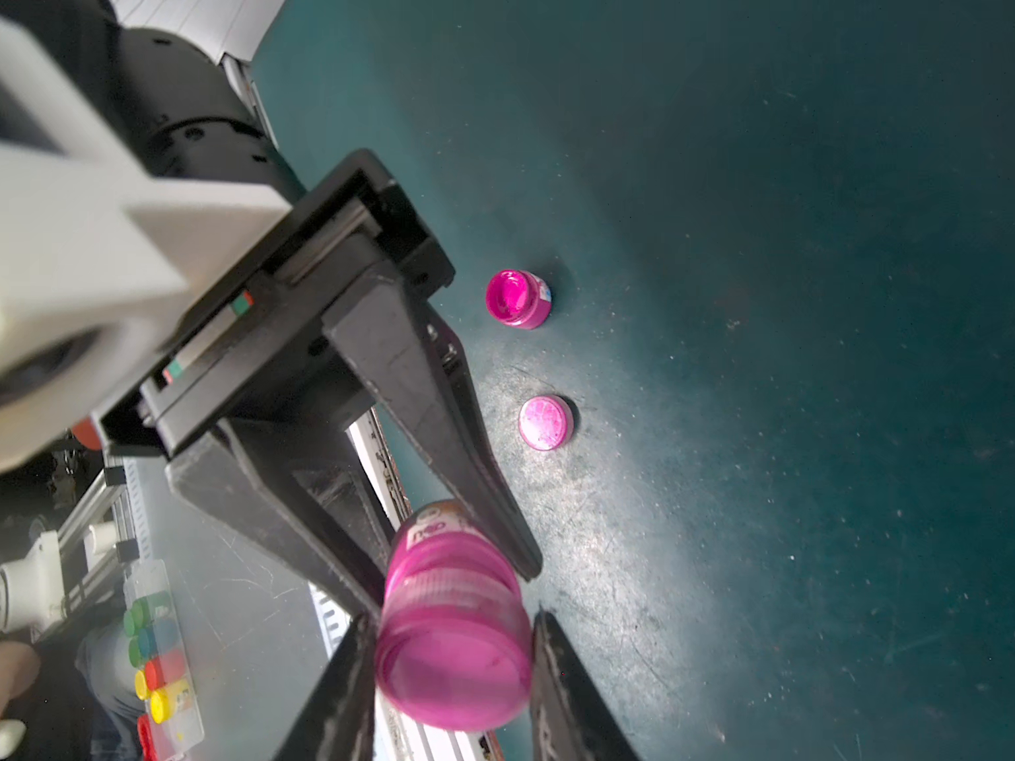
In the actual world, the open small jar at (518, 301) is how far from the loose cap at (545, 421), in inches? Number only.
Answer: 3
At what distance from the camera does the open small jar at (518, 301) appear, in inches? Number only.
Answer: 11
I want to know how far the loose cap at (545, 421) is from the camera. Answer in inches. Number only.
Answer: 11
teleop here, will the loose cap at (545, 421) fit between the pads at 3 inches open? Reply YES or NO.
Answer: YES.
